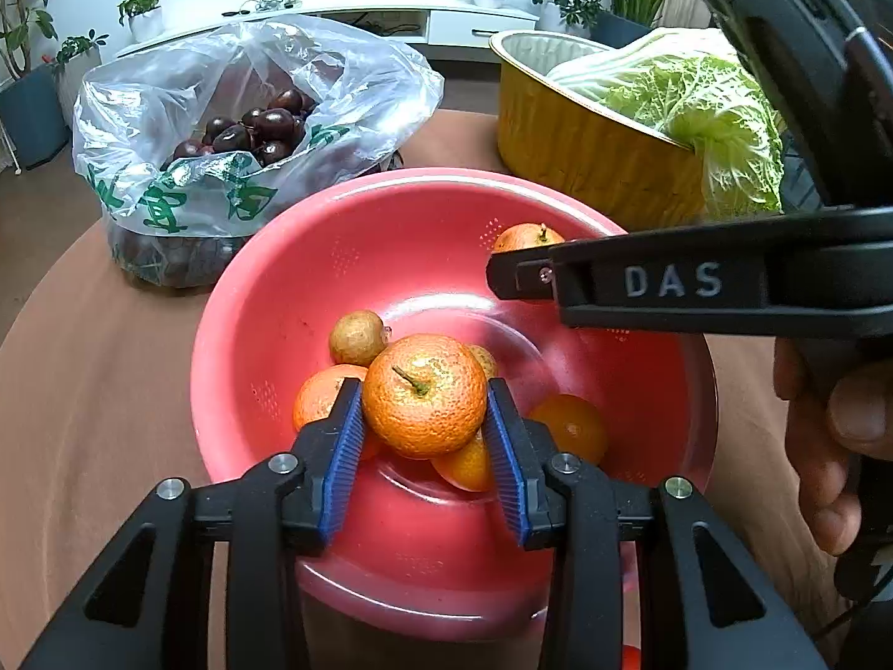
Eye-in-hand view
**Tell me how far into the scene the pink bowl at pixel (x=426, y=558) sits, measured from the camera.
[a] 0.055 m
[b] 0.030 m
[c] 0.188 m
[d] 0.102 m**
[d]

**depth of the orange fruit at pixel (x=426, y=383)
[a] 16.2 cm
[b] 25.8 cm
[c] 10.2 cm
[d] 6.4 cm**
[c]

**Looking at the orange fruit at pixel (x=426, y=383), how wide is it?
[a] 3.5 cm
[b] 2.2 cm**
[a]

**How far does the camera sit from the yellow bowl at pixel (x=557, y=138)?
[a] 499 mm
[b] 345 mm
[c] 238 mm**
[c]

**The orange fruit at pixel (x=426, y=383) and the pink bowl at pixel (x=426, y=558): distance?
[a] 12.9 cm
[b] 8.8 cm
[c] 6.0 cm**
[c]

